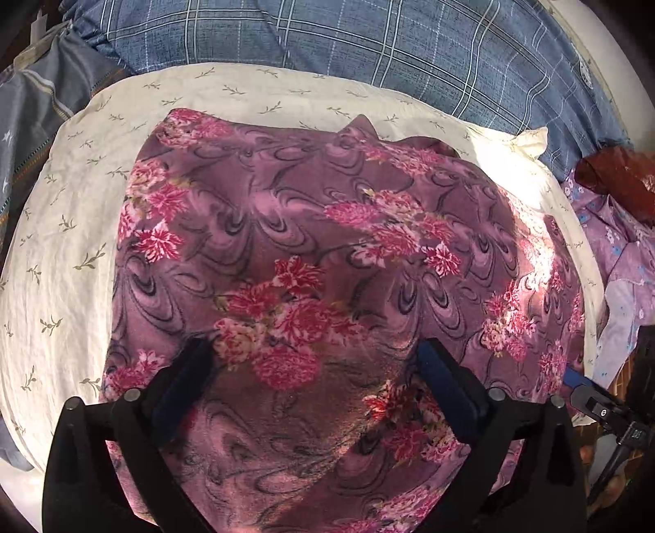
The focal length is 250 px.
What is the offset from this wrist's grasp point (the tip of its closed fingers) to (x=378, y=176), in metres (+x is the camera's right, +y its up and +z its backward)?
(0.038, 0.092, -0.016)

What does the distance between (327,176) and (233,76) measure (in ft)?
0.691

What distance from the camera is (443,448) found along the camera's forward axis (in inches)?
3.20

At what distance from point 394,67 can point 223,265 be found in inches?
15.26

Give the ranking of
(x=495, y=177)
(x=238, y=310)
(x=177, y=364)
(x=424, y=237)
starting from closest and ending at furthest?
(x=177, y=364) → (x=238, y=310) → (x=424, y=237) → (x=495, y=177)

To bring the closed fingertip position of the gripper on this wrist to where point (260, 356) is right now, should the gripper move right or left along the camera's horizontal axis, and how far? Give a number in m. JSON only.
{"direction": "left", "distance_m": 0.022}

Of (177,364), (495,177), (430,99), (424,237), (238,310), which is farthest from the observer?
(430,99)

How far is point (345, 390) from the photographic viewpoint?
89mm

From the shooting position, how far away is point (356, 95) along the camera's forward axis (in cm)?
25.0

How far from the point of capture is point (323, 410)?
0.278ft

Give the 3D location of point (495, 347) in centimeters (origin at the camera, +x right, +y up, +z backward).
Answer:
(10.1, -4.4, -11.2)

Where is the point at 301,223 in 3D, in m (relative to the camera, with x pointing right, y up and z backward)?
(-0.008, 0.023, -0.126)

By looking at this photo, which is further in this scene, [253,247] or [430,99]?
[430,99]

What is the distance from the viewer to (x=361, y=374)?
0.302ft

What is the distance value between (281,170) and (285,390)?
116 mm

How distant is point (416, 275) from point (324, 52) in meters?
0.353

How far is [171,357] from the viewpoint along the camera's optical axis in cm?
8.9

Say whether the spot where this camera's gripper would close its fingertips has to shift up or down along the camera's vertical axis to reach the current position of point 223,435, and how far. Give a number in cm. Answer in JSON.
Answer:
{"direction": "down", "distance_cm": 2.9}

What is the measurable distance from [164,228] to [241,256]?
0.042 metres

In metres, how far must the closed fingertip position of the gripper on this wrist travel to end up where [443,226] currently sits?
0.096

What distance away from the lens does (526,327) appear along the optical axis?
118mm

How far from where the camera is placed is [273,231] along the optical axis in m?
0.121

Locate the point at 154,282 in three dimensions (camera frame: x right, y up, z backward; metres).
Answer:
(-0.073, -0.006, -0.096)

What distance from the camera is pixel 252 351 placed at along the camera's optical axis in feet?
0.313

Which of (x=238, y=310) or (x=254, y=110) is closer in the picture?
(x=238, y=310)

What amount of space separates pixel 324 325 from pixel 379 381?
1.28 inches

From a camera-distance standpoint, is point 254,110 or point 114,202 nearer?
point 114,202
